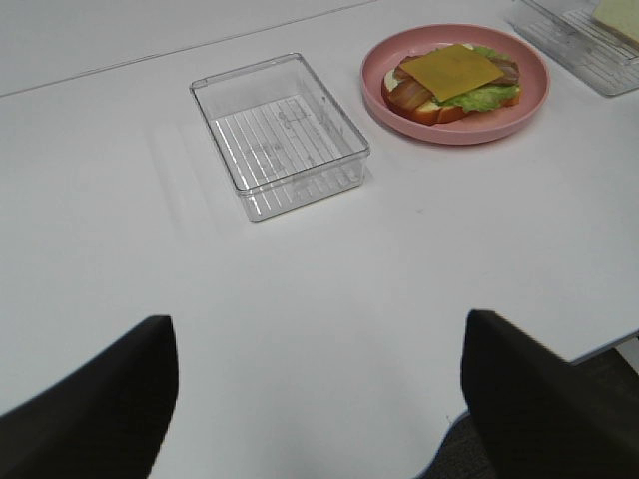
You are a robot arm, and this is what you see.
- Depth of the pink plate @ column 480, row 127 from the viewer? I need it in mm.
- about 534 mm
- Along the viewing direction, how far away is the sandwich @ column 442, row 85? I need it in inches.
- about 21.3 in
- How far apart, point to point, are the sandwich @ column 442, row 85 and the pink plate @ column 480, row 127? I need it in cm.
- about 6.2 cm
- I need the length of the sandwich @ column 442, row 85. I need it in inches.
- about 6.1 in
